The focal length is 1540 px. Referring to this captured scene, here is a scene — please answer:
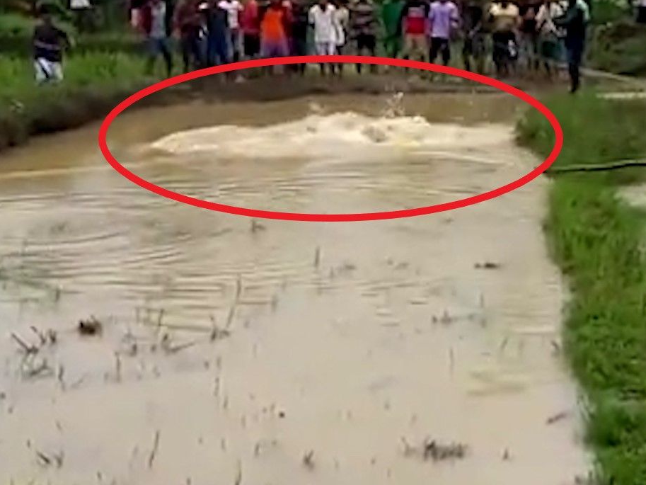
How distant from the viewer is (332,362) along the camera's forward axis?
22.7 ft

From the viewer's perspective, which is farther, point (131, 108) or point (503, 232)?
point (131, 108)

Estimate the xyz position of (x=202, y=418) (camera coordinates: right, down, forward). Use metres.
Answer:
(-0.48, 0.70, 6.18)

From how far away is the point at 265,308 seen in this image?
8.02 metres

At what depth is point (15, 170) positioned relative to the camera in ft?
43.2

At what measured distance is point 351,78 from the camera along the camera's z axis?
1800 centimetres

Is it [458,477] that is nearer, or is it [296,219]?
[458,477]

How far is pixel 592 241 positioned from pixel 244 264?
2059 mm

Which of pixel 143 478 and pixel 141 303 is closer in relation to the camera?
pixel 143 478

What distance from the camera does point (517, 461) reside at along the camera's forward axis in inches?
217

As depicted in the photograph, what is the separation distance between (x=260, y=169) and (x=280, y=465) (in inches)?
302

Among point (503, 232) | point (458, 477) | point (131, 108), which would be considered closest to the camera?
point (458, 477)

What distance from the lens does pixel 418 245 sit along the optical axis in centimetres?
955

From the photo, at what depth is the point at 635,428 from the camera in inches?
218

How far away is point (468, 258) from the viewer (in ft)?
29.7

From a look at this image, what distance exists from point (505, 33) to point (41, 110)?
18.3 feet

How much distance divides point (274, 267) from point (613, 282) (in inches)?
85.1

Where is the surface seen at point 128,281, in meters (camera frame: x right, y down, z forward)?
(-1.10, 0.22, 8.82)

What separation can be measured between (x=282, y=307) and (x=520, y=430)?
2.41 m

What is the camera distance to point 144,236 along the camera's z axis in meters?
10.1

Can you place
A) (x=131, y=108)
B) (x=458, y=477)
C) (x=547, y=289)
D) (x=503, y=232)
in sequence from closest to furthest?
(x=458, y=477)
(x=547, y=289)
(x=503, y=232)
(x=131, y=108)

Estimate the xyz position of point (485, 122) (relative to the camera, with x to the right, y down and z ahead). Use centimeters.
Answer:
(164, -122, 1553)

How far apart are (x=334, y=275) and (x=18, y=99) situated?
6.71m
